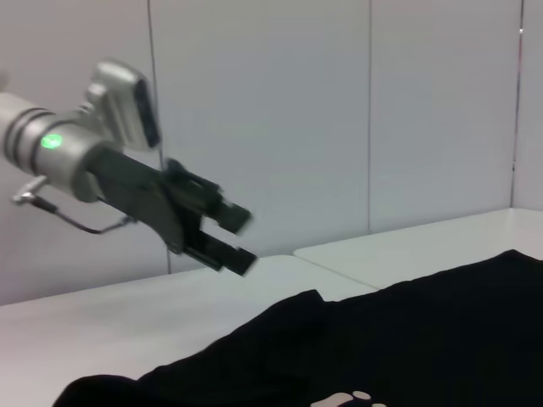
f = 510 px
[request] Would you say pixel column 58, row 265 lies more than 0.41 meters from where the camera is?
[reply] Yes.
[request] Is pixel column 376, row 263 at less than 1.4 meters from the camera?
[reply] Yes.
[request] Where along the depth axis is pixel column 446, row 135, counting from the camera (m)?
[reply] Looks like 1.048 meters.
[request] Is pixel column 67, row 80 further away from the camera than pixel column 419, row 258?
[reply] No.
[request] What's the as-the-crow-flies distance from pixel column 209, row 158 to pixel column 376, row 263 (m)?
[reply] 0.311 meters or so.
[request] depth from camera for pixel column 333, row 27
(in m)
[reply] Depth: 0.885 meters.
[request] Report the depth value at pixel column 209, row 158. (in m)
[reply] Pixel column 209, row 158 sits about 0.818 meters away.
